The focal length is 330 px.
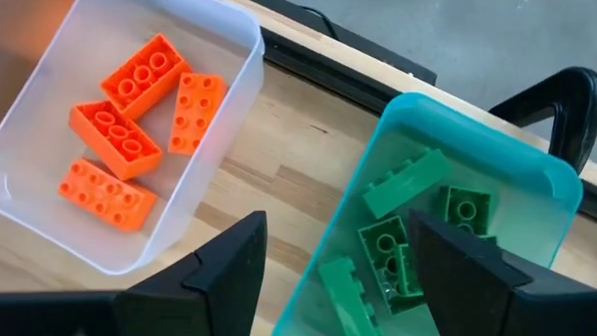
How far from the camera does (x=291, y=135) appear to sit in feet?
0.88

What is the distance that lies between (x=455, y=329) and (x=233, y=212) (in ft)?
0.68

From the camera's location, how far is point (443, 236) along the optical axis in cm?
8.1

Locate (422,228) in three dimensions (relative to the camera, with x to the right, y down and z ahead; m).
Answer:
(0.035, 0.017, 0.091)

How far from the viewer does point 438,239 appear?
0.08 meters

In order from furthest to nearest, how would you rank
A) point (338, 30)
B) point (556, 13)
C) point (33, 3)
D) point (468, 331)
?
point (556, 13), point (338, 30), point (33, 3), point (468, 331)

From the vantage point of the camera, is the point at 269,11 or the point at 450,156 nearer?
the point at 450,156

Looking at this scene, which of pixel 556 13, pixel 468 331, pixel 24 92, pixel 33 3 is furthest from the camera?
pixel 556 13

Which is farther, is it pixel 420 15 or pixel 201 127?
pixel 420 15

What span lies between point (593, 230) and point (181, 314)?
1.041 ft

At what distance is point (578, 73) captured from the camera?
22.4 centimetres

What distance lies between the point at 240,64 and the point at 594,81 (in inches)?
10.21

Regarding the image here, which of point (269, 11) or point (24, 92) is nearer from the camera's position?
point (24, 92)

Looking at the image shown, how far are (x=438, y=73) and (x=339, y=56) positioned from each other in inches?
37.09

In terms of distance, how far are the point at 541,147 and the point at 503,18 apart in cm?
108.7

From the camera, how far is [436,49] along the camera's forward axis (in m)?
1.07

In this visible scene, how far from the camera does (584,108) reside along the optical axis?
0.21m

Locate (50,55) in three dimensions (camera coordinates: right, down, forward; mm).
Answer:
(-165, -75, 220)

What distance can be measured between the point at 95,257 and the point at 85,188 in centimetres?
7.2

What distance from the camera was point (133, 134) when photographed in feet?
0.86

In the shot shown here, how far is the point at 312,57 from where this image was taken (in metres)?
0.25

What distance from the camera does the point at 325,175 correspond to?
262 millimetres

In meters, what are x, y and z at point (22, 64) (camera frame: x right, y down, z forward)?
(-0.231, -0.087, 0.278)
